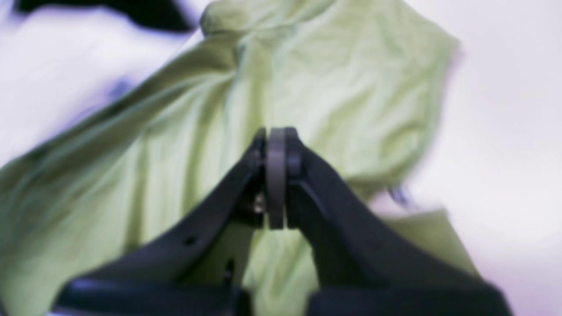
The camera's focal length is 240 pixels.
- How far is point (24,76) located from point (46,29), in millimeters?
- 70 mm
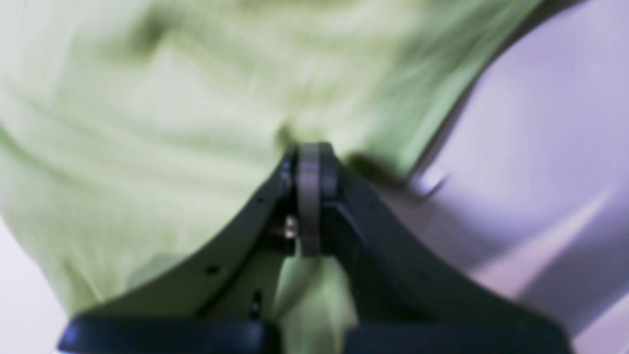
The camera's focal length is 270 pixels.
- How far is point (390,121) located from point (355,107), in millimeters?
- 20 mm
